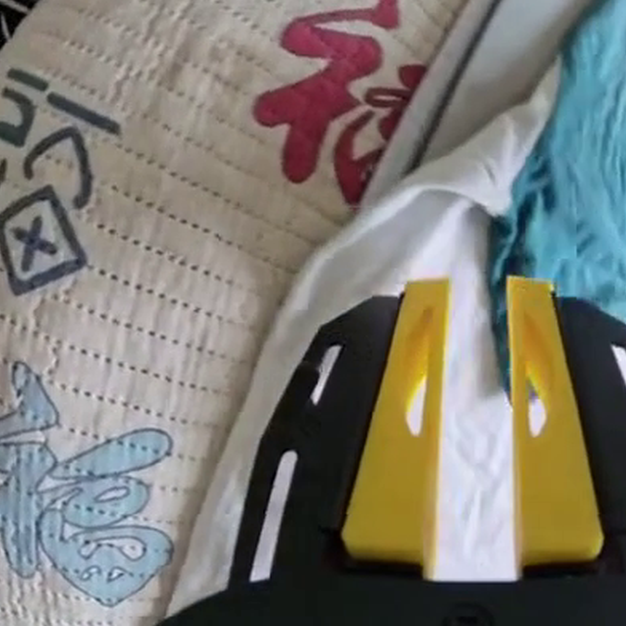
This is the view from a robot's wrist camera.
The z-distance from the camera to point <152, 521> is 15.8 centimeters.
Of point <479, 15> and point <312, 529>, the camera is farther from point <479, 15>.
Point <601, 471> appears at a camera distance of 6.1 centimeters.
